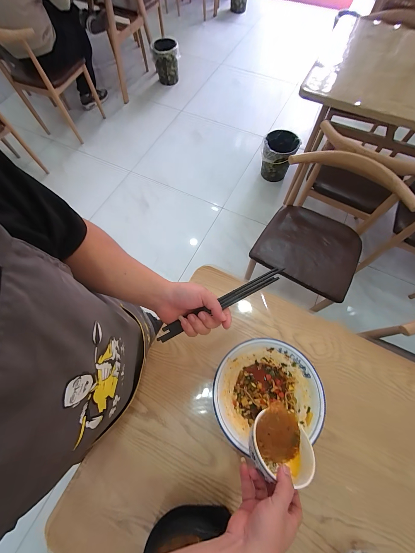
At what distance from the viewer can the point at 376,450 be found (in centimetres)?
50.2

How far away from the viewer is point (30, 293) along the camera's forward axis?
0.645ft

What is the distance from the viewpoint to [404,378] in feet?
1.806

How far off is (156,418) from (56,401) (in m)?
0.384

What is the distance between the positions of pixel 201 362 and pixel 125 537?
0.359 metres

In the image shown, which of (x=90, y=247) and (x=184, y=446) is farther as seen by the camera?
(x=184, y=446)

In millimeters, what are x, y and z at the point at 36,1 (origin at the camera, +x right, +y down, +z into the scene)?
(-911, -1468, 1233)

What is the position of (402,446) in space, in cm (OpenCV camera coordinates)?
(42.4, 36.9, 50.2)

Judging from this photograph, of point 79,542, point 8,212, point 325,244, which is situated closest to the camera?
point 8,212

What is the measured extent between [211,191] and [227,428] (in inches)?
80.48

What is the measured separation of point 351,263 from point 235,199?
3.428 feet

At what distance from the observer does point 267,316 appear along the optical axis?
629mm

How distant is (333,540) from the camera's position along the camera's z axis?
0.454m

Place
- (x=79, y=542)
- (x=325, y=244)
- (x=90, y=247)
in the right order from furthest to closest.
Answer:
1. (x=325, y=244)
2. (x=79, y=542)
3. (x=90, y=247)

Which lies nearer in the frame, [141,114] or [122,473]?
[122,473]

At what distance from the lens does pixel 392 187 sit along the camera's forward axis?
0.834 meters

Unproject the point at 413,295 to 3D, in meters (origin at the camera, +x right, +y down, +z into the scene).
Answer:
(1.145, 0.105, 1.284)

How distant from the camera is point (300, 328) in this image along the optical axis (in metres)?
0.618

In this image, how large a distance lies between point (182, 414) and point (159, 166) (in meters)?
2.044

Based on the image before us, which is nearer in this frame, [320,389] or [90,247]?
[90,247]

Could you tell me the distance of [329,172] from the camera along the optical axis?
1.081 metres

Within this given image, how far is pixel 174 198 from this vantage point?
1.735m

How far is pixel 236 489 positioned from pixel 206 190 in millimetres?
2108
